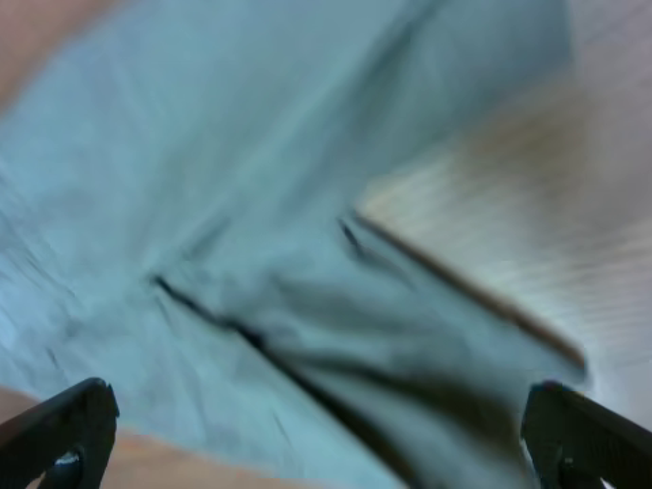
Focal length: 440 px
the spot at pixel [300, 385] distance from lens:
13.6 inches.
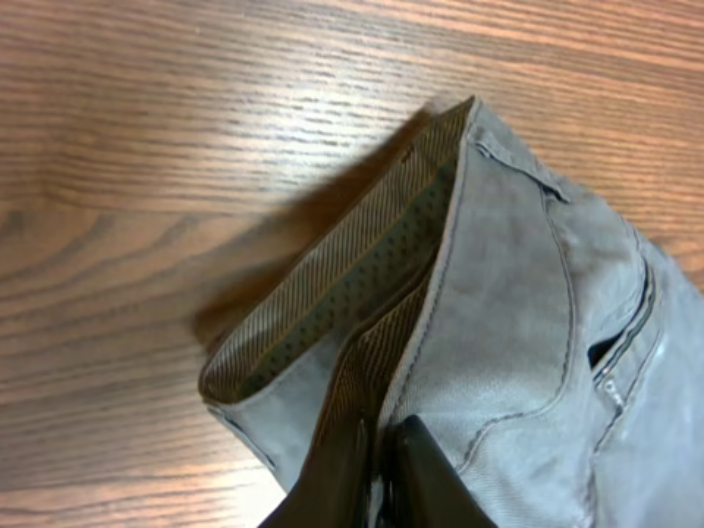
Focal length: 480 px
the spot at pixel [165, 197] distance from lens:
7.9 inches.
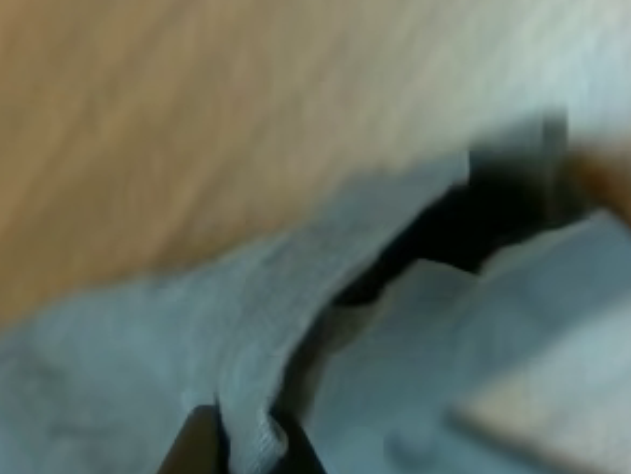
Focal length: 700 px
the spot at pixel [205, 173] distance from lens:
15.2 inches.
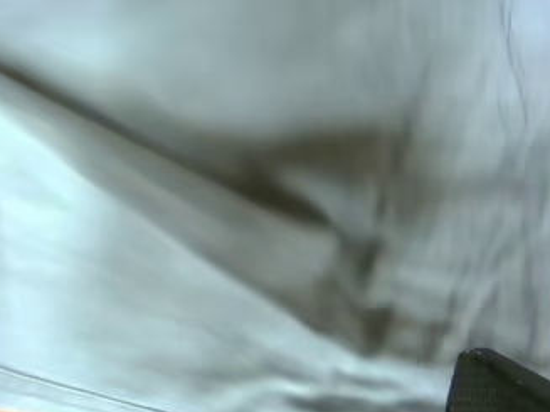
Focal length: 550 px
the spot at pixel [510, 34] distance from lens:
6.9 inches.
